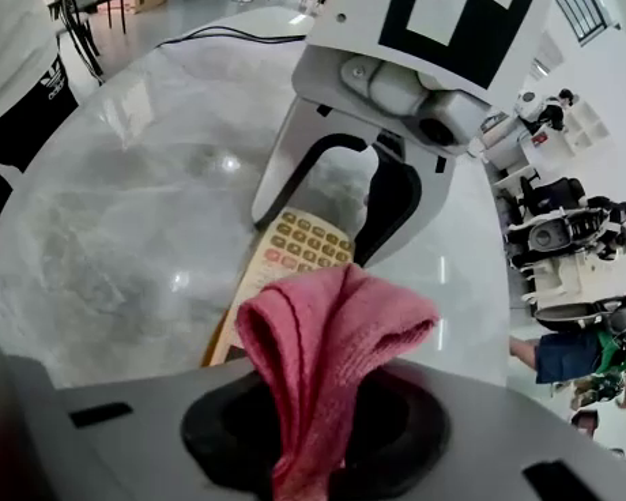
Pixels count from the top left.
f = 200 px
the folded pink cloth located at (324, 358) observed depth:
74 millimetres
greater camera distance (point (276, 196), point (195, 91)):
point (195, 91)
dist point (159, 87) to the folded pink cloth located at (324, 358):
305 millimetres
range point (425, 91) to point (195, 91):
241 millimetres
